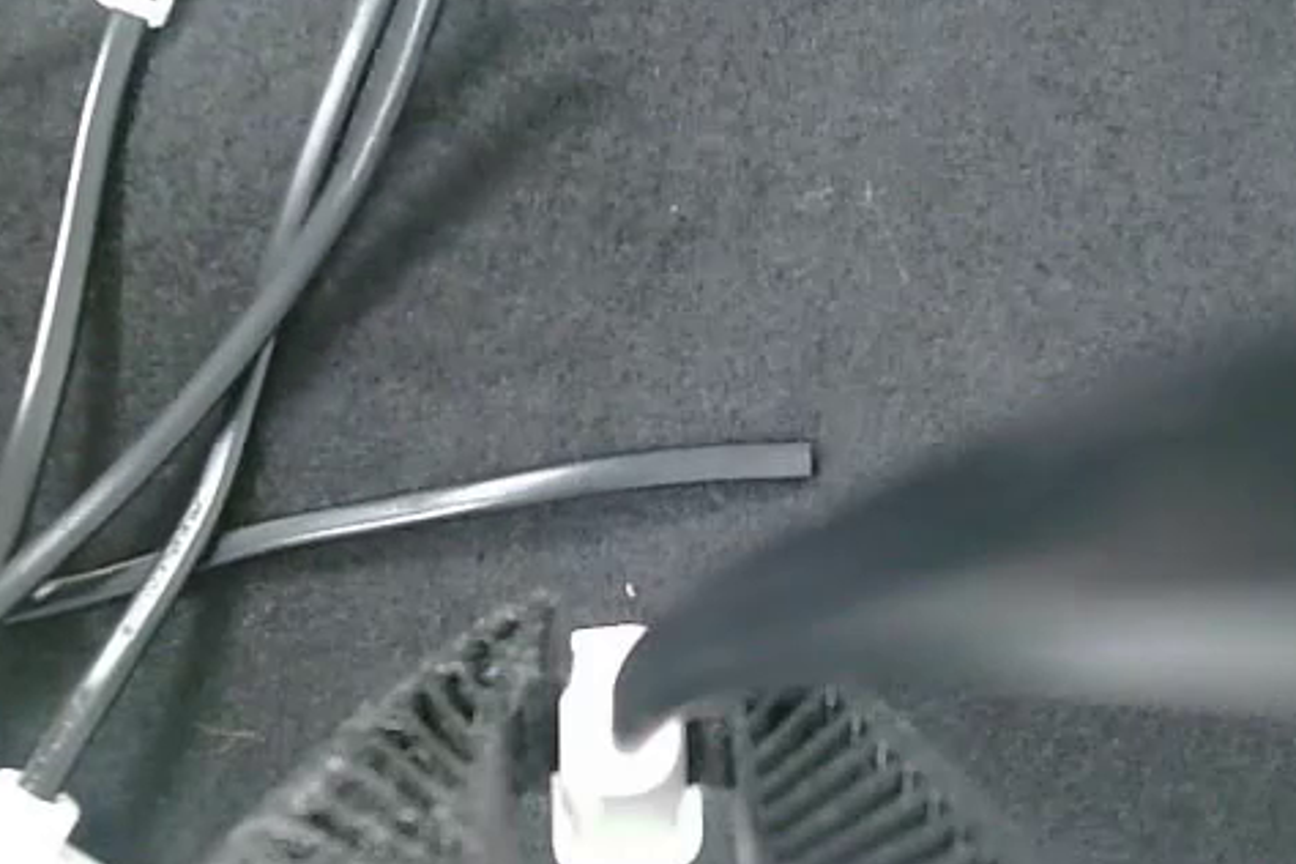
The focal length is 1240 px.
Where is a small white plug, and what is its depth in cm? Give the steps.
Location: (622, 788)
Opposite edges: (559, 751), (684, 751)
Size in pixels = 684 − 559 = 125 px
Real size ≈ 1.2 cm
Depth = focal length × real size ÷ size in pixels = 1240 × 1.2 ÷ 125 = 11.9 cm
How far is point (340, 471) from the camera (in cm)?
16.9
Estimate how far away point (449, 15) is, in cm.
17.4
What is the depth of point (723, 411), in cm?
16.7
